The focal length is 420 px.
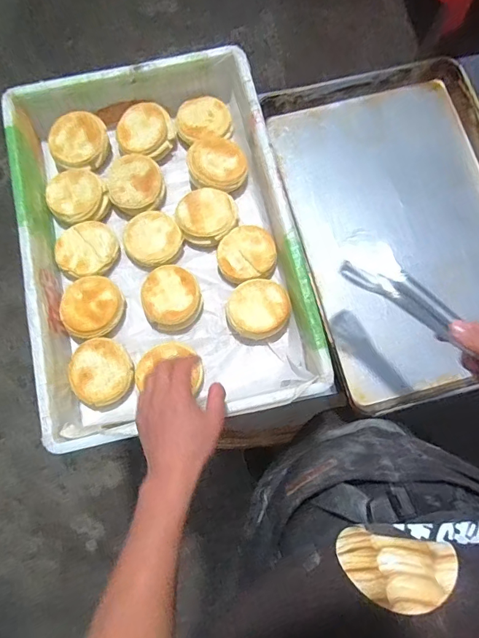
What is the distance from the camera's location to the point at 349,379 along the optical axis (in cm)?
72.1

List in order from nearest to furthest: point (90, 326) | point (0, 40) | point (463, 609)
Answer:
point (463, 609) → point (90, 326) → point (0, 40)

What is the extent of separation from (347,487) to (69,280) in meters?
0.568

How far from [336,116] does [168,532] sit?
76.4 cm

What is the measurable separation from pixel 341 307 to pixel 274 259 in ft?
0.471

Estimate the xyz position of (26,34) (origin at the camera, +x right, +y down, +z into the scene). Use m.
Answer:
(-0.902, -1.205, 1.782)

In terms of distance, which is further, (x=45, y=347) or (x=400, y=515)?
(x=45, y=347)

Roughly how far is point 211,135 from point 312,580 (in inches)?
27.15

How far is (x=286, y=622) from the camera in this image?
265 mm

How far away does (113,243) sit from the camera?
0.732 meters

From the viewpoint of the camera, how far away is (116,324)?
69.1 centimetres

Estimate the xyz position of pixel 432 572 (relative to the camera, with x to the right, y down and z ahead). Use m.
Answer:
(0.129, 0.170, 0.283)

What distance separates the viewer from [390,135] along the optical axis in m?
0.803

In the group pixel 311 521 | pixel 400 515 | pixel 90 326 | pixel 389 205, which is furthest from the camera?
pixel 389 205

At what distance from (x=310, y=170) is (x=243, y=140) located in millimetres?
137

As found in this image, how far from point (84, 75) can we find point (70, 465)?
1.212 meters

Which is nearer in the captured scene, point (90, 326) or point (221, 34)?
point (90, 326)

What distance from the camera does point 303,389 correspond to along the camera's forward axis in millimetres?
588

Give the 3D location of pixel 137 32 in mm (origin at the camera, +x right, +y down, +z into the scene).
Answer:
(-461, -1293, 1904)

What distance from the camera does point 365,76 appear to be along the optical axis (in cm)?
79.5

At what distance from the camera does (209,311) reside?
72.4 cm

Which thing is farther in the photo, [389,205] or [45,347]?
[389,205]

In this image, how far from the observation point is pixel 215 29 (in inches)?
77.08
